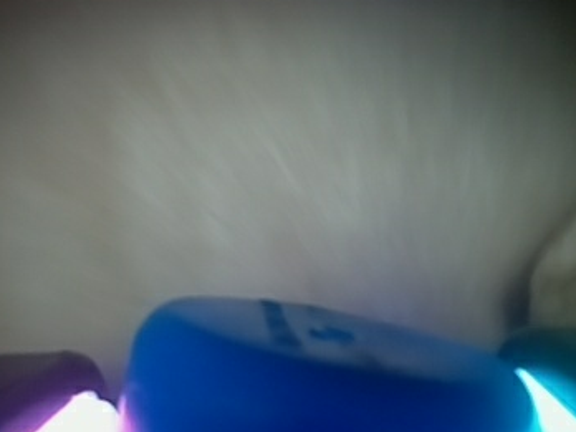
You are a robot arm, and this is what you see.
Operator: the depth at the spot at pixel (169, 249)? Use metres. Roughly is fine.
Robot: 0.09 m
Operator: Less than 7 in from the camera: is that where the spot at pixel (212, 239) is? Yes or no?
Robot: Yes
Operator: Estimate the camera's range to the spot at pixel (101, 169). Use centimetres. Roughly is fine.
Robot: 9 cm
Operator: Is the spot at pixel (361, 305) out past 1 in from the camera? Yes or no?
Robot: Yes
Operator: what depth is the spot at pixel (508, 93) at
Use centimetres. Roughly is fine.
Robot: 9 cm
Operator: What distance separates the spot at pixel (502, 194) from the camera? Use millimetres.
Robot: 87 mm
